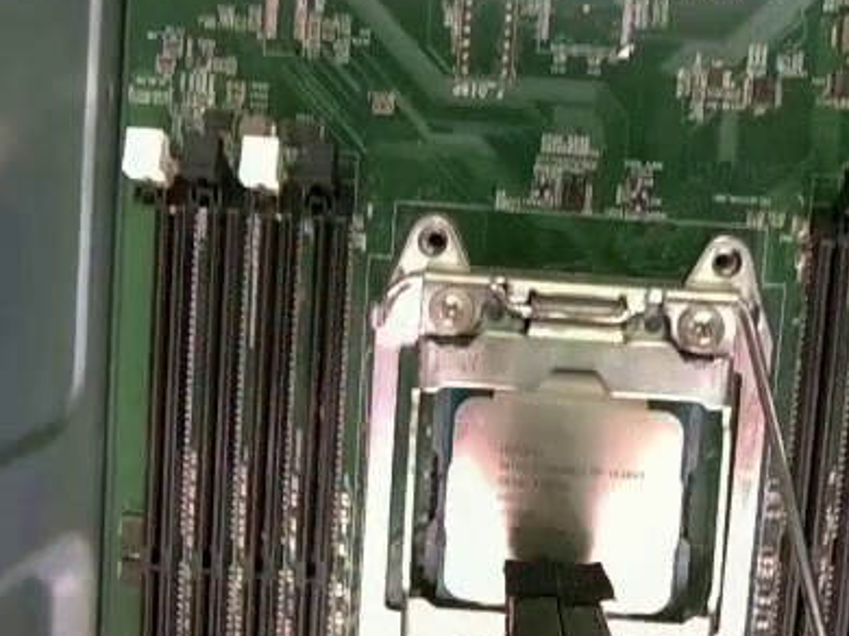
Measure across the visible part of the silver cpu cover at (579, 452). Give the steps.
Physical size ≈ 7.6 cm
Edge pixels: (369, 440), (760, 464)
Size in the image = √((760 − 369)² + (464 − 440)²) = 392 px
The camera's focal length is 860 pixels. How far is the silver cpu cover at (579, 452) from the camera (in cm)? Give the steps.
Distance from the camera = focal length × physical size ÷ size in the image = 860 × 7.6 ÷ 392 = 16.7 cm
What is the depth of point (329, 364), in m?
0.166
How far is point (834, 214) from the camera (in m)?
0.154
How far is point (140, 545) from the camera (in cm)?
17.0
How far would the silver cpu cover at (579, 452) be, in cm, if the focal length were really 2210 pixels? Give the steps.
Distance from the camera = focal length × physical size ÷ size in the image = 2210 × 7.6 ÷ 392 = 42.8 cm
